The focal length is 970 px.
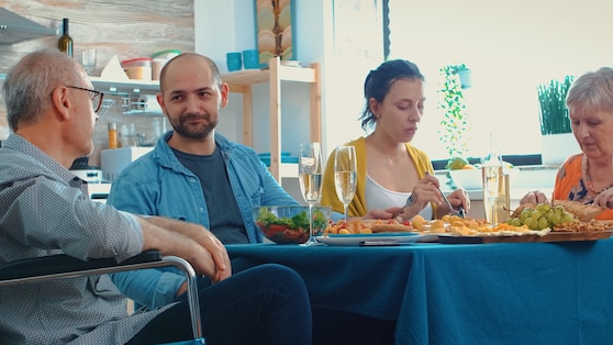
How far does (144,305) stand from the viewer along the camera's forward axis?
2258 mm

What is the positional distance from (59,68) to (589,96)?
5.23ft

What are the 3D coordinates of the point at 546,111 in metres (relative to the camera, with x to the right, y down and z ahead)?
(1.07, -0.27, 4.35)

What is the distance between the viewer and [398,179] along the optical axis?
131 inches

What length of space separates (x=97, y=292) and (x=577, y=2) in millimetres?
3248

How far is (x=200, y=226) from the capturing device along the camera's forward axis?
1985 mm

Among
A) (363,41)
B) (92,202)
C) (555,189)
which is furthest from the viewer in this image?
(363,41)

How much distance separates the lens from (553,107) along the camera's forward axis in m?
4.32

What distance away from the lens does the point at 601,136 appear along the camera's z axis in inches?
114

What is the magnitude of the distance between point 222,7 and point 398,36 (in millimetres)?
1144

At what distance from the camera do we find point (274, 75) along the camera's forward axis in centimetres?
518

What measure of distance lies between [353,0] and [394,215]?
9.37 ft

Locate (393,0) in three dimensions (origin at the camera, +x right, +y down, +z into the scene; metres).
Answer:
(0.49, -0.97, 5.50)

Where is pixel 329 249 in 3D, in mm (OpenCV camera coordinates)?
(45, 156, 1963)

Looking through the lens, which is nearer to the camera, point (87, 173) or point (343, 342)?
point (343, 342)

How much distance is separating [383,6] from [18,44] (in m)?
2.03

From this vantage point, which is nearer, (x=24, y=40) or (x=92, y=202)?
(x=92, y=202)

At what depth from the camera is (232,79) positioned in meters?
5.62

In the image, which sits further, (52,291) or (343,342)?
(343,342)

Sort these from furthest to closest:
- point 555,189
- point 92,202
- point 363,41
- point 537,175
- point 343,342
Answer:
point 363,41 → point 537,175 → point 555,189 → point 343,342 → point 92,202

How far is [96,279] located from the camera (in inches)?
76.7

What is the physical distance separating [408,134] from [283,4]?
2422 mm

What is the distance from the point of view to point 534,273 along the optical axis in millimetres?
1950
